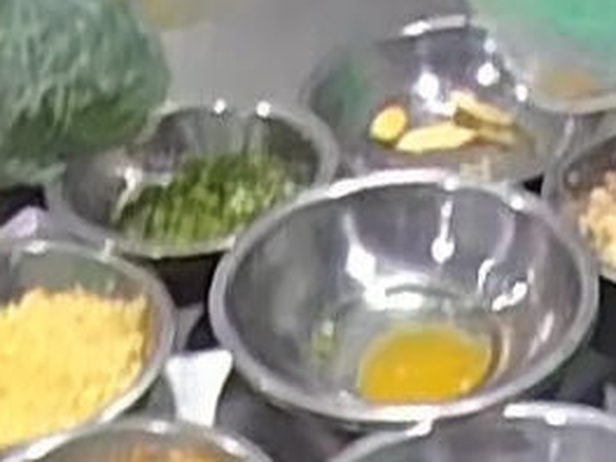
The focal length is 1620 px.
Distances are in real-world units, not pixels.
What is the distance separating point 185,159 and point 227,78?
21.9cm

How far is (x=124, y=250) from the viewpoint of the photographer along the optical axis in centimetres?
86.1

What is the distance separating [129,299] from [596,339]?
243 mm

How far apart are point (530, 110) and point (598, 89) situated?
48 mm

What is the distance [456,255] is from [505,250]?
30mm

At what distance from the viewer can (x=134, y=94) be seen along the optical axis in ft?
3.13

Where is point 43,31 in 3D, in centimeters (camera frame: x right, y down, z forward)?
(-14.8, -11.1, 92.1)

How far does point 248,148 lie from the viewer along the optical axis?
0.96 metres

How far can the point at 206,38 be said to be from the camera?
3.736 ft

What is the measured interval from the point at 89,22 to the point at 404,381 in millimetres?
275

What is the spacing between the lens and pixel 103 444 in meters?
0.75

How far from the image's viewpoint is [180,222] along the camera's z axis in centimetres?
94.7

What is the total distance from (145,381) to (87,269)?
79mm

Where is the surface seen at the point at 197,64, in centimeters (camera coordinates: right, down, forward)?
(-7.6, -11.5, 113.4)

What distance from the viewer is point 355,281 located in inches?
33.12

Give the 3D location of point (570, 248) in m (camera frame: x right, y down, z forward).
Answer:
(0.133, 0.009, 0.815)

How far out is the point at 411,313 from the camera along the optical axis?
2.826ft

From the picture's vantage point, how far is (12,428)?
0.78 meters
